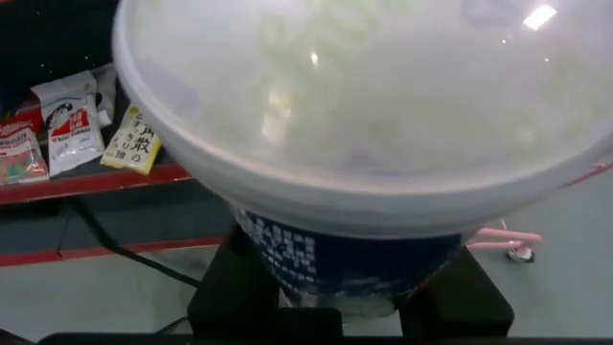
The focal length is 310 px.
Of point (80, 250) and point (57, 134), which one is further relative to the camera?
point (80, 250)

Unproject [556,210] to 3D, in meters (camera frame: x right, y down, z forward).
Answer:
(0.797, 0.113, 0.985)

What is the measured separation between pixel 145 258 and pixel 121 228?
13.4 cm

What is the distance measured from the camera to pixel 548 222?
0.976 meters

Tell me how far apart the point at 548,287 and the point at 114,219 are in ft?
4.585

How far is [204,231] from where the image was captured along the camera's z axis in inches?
40.27

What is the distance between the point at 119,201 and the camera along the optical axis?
111.3cm

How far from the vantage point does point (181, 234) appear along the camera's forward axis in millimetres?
1033

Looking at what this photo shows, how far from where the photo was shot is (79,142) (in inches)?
27.08

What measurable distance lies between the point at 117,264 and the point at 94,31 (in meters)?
0.760

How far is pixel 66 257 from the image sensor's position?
110.4cm

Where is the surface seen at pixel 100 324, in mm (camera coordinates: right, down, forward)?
(-666, 489, 1021)

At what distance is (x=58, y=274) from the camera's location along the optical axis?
110.7 centimetres

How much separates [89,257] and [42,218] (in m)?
0.241

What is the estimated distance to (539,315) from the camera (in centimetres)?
89.1

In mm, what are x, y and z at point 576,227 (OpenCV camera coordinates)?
(834, 163, 959)

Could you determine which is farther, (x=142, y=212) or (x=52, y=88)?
(x=142, y=212)

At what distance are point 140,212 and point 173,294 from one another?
305mm

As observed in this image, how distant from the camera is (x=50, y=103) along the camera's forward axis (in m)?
0.720

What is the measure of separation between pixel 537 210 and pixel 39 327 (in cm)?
167.9

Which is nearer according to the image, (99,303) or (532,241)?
(532,241)
